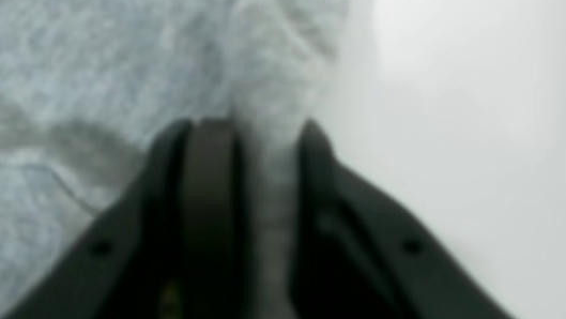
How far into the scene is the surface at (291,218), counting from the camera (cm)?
I'd say 10 centimetres.
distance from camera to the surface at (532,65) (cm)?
It's roughly 11 centimetres from the lens.
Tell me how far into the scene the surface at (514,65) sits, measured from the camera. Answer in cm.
Approximately 11 centimetres.
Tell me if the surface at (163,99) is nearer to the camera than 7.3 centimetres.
No
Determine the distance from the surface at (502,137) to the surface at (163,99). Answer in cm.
It comes to 7 centimetres.
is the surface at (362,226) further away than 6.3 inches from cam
No
